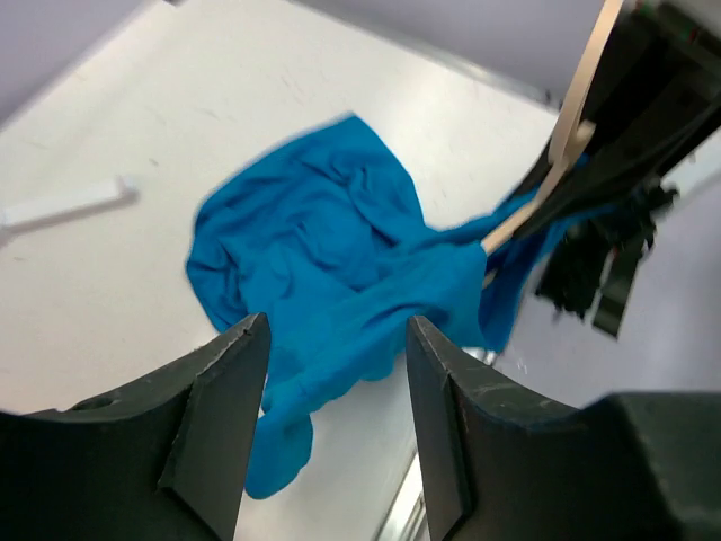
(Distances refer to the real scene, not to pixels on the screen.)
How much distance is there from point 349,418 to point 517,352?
8.44 inches

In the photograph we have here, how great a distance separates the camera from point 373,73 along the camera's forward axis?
2.231 ft

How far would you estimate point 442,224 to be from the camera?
1.925 ft

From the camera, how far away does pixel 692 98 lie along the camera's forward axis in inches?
7.73

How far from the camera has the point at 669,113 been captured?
0.673 feet

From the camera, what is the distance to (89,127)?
61.2 centimetres

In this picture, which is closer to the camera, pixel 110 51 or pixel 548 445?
pixel 548 445

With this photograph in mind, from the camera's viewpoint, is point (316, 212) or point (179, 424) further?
point (316, 212)

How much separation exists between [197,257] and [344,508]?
0.325m

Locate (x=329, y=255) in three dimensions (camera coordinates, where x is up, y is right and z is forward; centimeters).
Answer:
(2.4, -2.8, 55.2)

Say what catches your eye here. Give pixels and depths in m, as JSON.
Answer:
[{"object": "t-shirt", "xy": [327, 271], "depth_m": 0.543}]

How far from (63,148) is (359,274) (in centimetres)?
44.2

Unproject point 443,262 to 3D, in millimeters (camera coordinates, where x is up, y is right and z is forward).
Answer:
(7, 50, 244)

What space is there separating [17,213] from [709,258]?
0.901 metres

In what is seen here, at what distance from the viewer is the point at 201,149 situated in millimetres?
609

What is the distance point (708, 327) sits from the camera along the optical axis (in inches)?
21.99

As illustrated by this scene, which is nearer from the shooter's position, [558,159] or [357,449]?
[558,159]

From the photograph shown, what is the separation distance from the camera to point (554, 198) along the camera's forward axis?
24.9 centimetres
